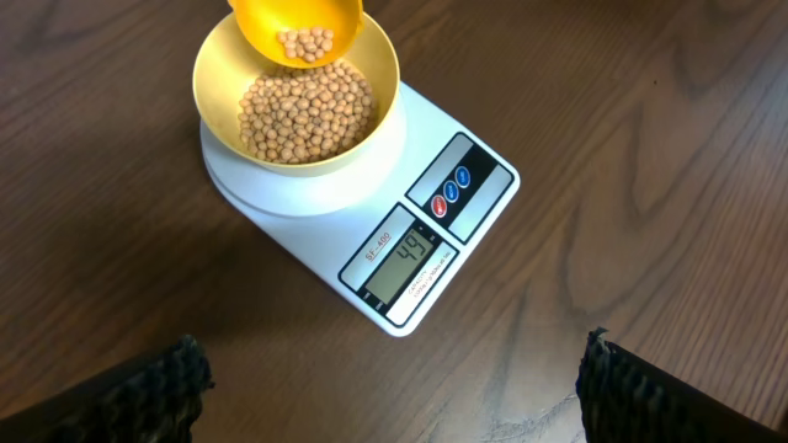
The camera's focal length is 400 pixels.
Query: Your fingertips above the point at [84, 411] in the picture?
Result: yes
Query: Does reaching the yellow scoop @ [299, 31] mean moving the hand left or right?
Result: left
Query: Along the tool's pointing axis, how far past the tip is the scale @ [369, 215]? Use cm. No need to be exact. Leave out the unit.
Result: 18
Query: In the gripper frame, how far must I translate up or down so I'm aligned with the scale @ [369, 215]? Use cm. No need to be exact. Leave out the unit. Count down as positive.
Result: 4
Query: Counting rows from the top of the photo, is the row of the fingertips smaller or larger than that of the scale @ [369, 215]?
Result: larger
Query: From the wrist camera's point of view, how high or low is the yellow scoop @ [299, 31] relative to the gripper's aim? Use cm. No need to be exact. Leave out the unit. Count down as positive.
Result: -7
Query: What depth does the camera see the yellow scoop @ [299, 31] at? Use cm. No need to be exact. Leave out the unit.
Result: 26
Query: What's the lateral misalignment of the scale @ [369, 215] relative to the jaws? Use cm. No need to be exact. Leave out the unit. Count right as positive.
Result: -2
